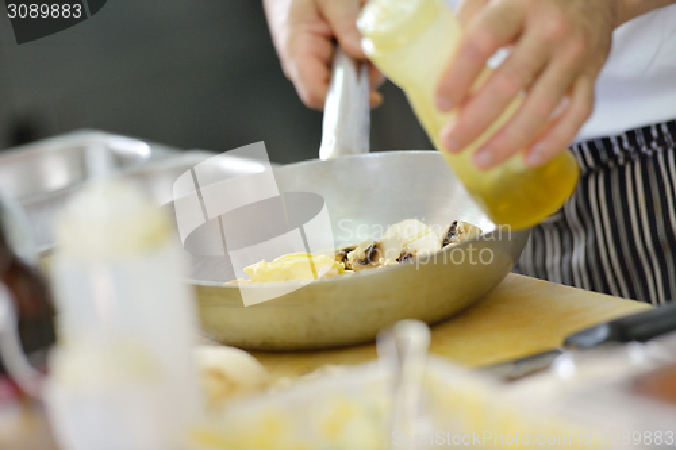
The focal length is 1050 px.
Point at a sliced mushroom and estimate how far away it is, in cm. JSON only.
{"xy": [414, 238], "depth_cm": 80.6}
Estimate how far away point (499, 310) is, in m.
0.747
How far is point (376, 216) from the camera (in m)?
0.892
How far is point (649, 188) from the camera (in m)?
0.939
